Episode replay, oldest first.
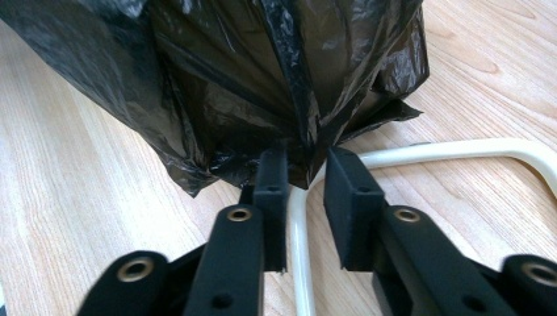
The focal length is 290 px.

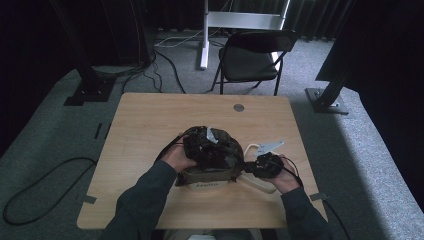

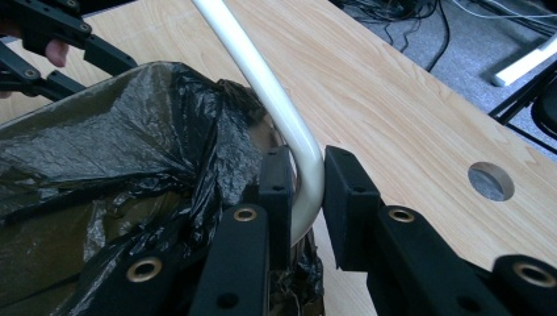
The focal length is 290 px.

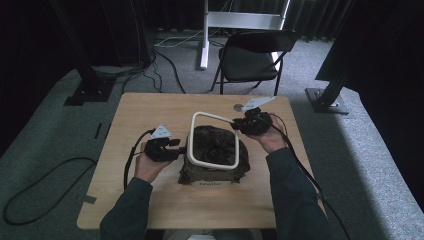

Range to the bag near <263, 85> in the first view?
87 mm

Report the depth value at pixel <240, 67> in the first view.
82 mm

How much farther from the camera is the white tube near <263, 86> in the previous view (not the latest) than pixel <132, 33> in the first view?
36 mm

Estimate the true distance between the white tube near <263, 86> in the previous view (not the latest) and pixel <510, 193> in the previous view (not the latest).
345 mm

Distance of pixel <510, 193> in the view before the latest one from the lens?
314 mm

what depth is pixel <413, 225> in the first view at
66 mm

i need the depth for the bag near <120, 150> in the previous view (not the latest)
181 mm

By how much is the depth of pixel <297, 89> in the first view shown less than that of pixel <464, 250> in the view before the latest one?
193 mm

